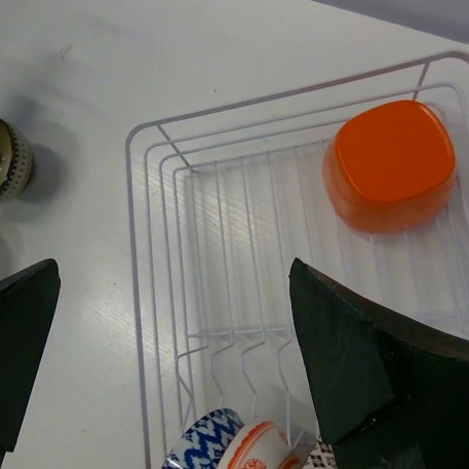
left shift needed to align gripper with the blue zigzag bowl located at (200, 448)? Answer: No.
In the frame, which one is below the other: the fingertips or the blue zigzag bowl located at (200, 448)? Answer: The blue zigzag bowl located at (200, 448).
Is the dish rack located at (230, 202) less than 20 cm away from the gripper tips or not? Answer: No.
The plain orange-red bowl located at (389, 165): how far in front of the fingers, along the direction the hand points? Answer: 6.6 in.
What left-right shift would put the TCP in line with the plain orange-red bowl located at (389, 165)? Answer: 6.8 in to the right.
